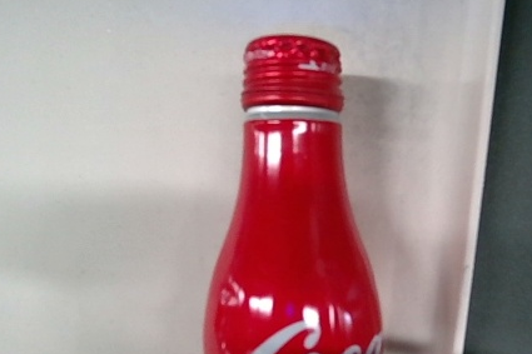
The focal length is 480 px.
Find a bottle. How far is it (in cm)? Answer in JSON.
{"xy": [298, 345], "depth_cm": 11.9}
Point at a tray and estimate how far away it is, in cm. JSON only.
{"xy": [80, 119], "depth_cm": 17.6}
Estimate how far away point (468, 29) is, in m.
0.155
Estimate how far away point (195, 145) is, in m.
0.171
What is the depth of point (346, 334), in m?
0.122
